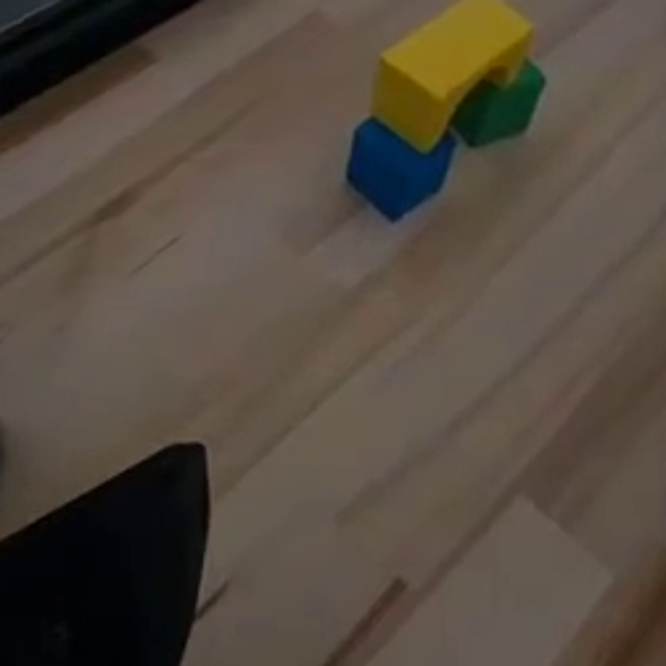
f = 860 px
For a narrow frame that holds only half the photo, left or right, which half should go in so the yellow block at [471, 48] is excluded?
Answer: left
If the yellow block at [471, 48] were pushed a little toward the left edge of the frame, would it get farther from the centre?
Answer: no
